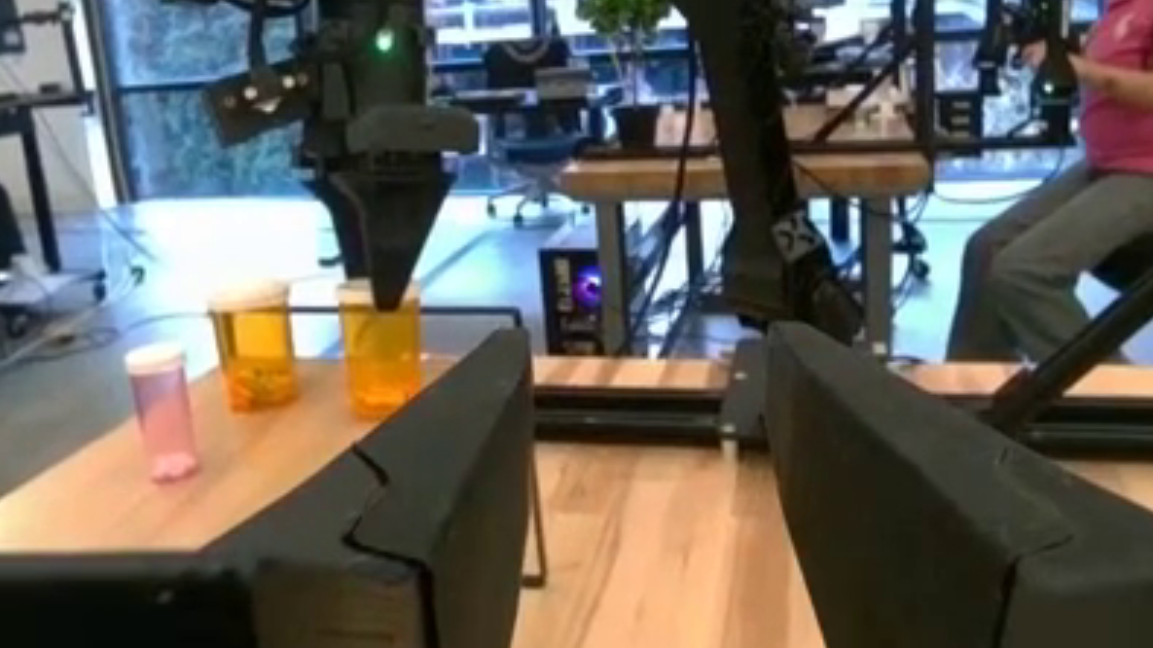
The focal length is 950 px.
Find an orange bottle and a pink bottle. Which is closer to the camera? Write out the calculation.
Orange bottle: at (380, 348), depth ≈ 49.7 cm
Pink bottle: at (162, 410), depth ≈ 44.2 cm
Depths: 44.2 < 49.7
Closer: pink bottle
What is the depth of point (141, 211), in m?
5.112
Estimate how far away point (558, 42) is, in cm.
436.3
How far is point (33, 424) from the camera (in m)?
2.993
